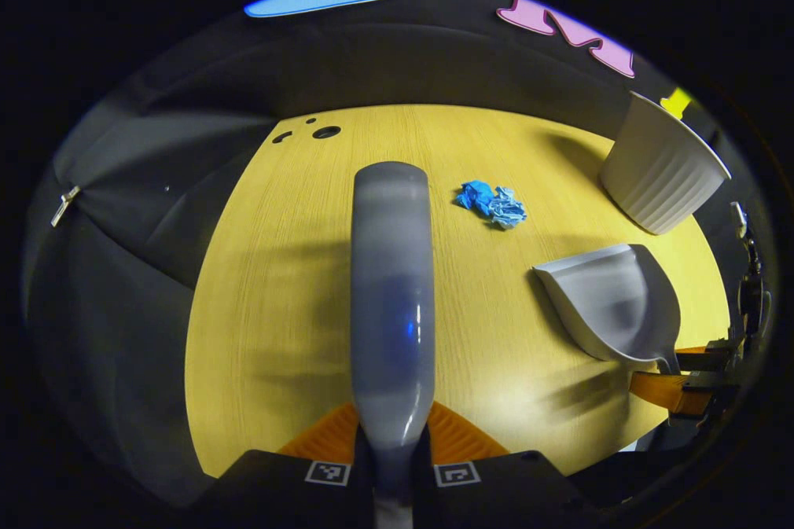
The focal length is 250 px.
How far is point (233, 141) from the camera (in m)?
0.407
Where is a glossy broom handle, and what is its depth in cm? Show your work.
Position in the image: (390, 229)
Edges: (351, 330), (433, 330)
Size in the image = 433 − 351 = 82 px
Physical size ≈ 3.5 cm
Depth = focal length × physical size ÷ size in the image = 250 × 3.5 ÷ 82 = 10.7 cm
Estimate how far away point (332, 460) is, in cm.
7.1
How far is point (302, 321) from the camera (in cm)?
22.8
